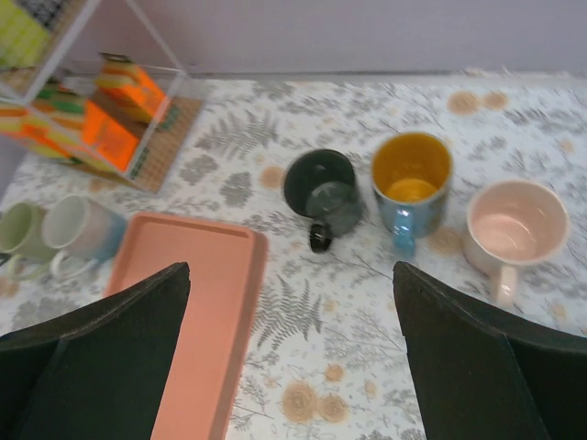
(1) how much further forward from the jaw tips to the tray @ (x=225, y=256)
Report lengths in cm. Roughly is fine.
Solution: Approx. 21 cm
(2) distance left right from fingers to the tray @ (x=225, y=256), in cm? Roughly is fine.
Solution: Left: 10 cm
